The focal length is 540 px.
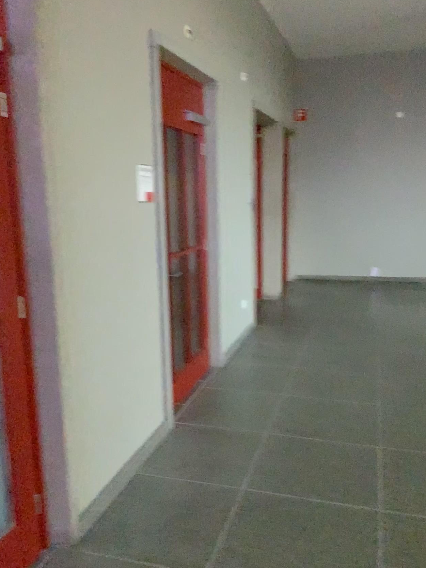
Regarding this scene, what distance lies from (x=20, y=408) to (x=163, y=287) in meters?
1.40

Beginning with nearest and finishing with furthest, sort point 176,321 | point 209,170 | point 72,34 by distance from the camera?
1. point 72,34
2. point 176,321
3. point 209,170

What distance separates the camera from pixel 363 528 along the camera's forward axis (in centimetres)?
251

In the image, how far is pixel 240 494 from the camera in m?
2.80

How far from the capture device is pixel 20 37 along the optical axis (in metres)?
2.01

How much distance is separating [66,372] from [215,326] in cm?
243

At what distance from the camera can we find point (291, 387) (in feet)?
14.1

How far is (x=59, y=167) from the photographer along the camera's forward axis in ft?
7.38

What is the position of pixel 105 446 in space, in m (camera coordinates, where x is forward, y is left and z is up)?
(2.74, 0.55, -0.82)

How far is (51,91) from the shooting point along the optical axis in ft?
7.09

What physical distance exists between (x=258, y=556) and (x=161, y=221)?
1.90m

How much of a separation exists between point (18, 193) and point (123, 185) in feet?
2.74

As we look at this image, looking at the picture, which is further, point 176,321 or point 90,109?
point 176,321

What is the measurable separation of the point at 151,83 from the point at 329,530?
8.34 ft

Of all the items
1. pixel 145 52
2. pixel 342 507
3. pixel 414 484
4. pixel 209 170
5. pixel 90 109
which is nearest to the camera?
pixel 90 109

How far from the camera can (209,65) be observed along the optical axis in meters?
4.19

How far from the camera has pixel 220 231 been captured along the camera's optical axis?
15.4 feet

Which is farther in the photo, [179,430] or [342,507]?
[179,430]

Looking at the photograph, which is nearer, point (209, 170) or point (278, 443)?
point (278, 443)

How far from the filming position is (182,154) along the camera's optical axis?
3.96 m

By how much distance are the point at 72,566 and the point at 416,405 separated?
104 inches

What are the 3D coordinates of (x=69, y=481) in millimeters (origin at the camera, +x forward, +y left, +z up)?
(2414, 641, -883)

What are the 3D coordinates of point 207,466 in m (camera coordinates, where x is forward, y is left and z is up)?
(3.08, 0.03, -1.04)
